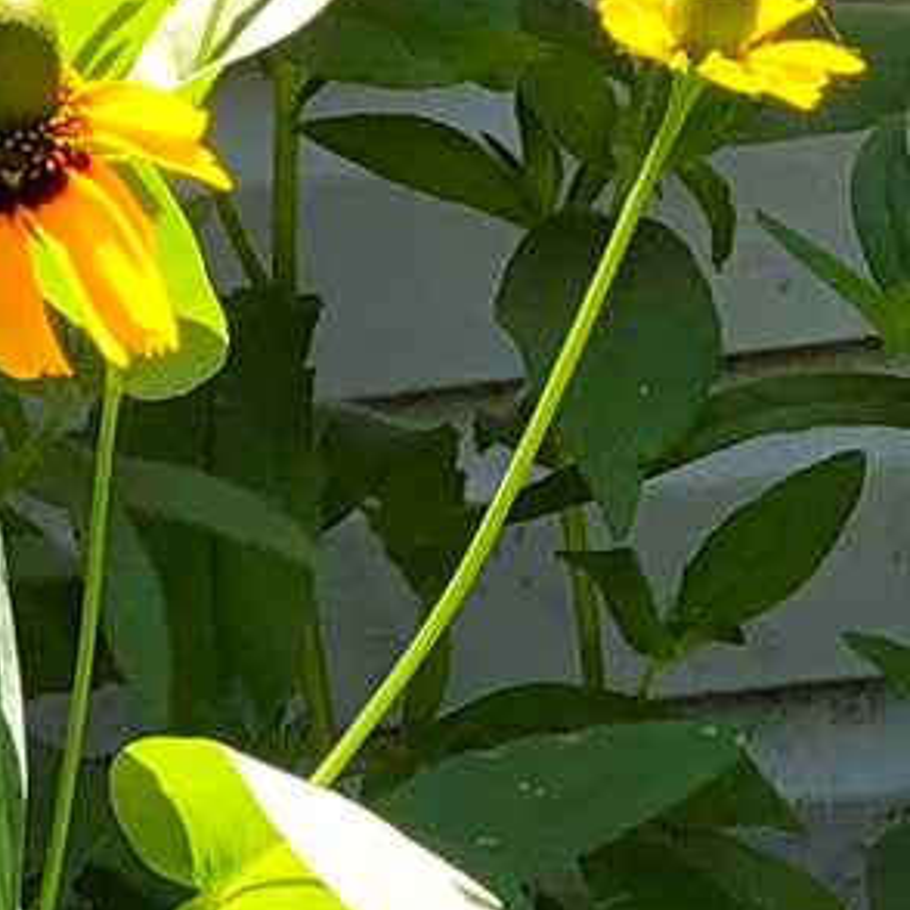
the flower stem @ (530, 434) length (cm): 8.6
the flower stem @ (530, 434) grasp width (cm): 0.2
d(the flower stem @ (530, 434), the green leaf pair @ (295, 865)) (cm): 5.8
